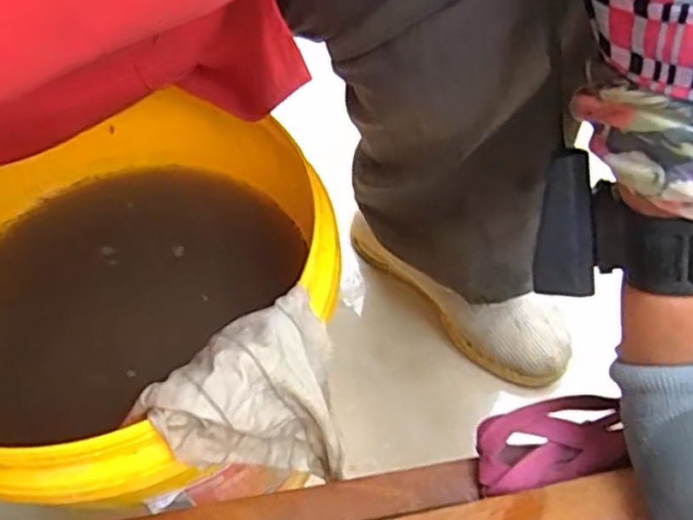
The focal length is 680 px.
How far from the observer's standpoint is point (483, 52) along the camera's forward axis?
1.013 feet

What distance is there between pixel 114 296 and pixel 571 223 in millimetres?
299

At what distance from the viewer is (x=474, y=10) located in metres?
0.292

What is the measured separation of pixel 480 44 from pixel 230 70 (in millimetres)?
162

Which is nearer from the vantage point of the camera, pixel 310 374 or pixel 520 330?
pixel 310 374

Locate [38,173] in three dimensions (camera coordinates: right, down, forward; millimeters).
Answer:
(-211, -59, 486)

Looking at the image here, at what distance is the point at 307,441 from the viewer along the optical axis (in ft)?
1.299

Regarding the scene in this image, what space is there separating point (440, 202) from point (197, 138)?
182 millimetres

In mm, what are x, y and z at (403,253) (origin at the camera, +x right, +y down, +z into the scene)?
(50, -6, 586)

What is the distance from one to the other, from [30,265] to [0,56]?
1.034 ft

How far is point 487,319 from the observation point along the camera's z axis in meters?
0.575

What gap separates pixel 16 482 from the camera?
1.071ft

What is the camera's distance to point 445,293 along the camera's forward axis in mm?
590

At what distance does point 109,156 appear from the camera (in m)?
0.501

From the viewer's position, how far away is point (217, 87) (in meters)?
0.419

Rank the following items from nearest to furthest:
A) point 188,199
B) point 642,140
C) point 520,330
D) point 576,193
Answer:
point 642,140 < point 576,193 < point 188,199 < point 520,330

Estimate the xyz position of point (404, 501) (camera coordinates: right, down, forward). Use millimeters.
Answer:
(33, 134, 375)

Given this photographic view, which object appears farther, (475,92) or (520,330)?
(520,330)

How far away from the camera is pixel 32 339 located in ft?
1.437

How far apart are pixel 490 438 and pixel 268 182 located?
0.234 meters

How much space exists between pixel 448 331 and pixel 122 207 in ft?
0.973

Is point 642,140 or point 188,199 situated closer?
point 642,140

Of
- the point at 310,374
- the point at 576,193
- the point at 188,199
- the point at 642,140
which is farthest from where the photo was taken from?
the point at 188,199
